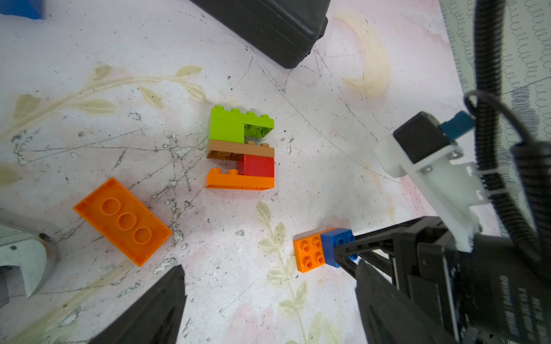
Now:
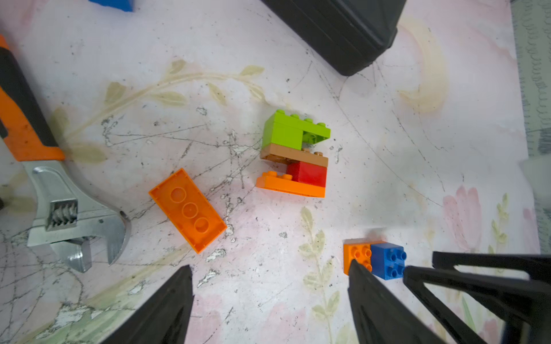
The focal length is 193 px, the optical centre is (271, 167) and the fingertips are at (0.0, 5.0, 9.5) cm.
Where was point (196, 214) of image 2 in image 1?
[135, 224]
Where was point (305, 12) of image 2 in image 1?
[235, 8]
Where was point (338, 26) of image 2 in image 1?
[268, 19]
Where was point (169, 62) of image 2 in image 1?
[91, 69]
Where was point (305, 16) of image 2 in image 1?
[236, 12]
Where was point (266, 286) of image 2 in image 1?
[226, 289]
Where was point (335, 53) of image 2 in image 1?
[272, 47]
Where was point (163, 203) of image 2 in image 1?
[93, 218]
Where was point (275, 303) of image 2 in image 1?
[238, 305]
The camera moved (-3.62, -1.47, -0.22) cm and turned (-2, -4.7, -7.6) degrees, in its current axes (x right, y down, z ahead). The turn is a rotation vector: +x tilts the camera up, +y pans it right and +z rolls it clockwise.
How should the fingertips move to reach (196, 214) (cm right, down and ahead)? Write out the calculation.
Same point in image 1: (135, 224)
Lens distortion: small
Without the rotation = (135, 224) rotated by (2, 4.7, 7.6) degrees = (153, 198)
Disparity in x = 153 − 196 = -43 px
Pixels from centre = 153 − 271 = -118 px
Depth = (focal length × move right − pixels from centre × move ahead) ÷ disparity = (193 × (-3.62) − (-118) × (-0.22)) ÷ (-43) = (-698.66 − 25.96) ÷ (-43) = -724.62 ÷ (-43) = 16.9 cm
Right of the camera ≈ -6.5 cm
Down from the camera ≈ 3.8 cm
Offset = (right, down, depth) − fingertips = (-6.5, 3.8, 16.9) − (0.0, 5.0, 9.5) = (-6.5, -1.2, 7.4) cm
Would the fingertips close on that exact spot? no
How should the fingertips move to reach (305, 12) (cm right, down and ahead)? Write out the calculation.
Same point in image 1: (235, 8)
Lens distortion: small
Without the rotation = (235, 8) rotated by (2, 4.7, 7.6) degrees = (272, -5)
Disparity in x = 272 − 305 = -33 px
Pixels from centre = 272 − 271 = 1 px
Depth = (focal length × move right − pixels from centre × move ahead) ÷ disparity = (193 × (-3.62) − 1 × (-0.22)) ÷ (-33) = (-698.66 − (-0.22)) ÷ (-33) = -698.44 ÷ (-33) = 21.2 cm
Right of the camera ≈ 3.7 cm
Down from the camera ≈ -16.0 cm
Offset = (right, down, depth) − fingertips = (3.7, -16.0, 21.2) − (0.0, 5.0, 9.5) = (3.7, -21.0, 11.7) cm
Would the fingertips close on that exact spot? no
